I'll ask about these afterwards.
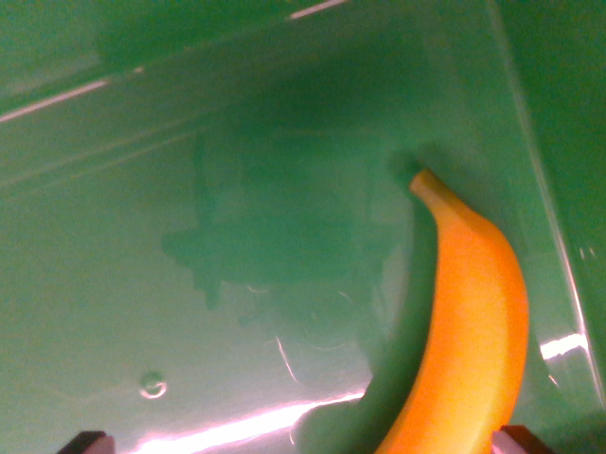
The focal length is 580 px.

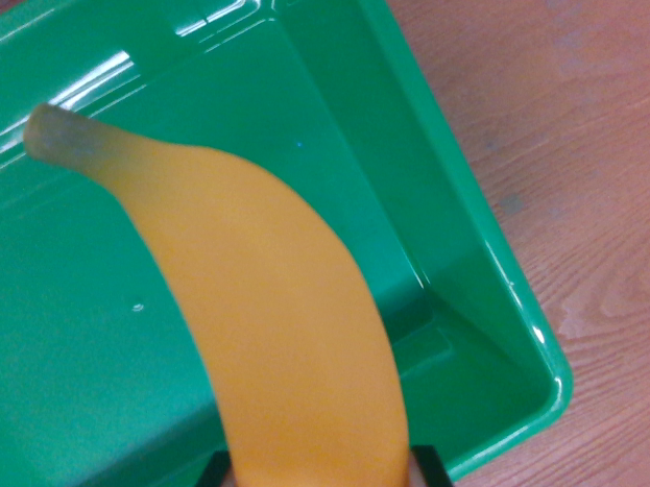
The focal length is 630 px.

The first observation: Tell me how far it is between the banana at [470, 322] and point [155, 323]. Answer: 120 millimeters
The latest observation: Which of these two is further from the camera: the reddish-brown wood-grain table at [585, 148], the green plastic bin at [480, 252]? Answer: the reddish-brown wood-grain table
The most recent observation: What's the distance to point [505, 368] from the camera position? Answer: 368 millimeters
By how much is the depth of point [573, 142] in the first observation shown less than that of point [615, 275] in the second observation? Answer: 255 millimeters
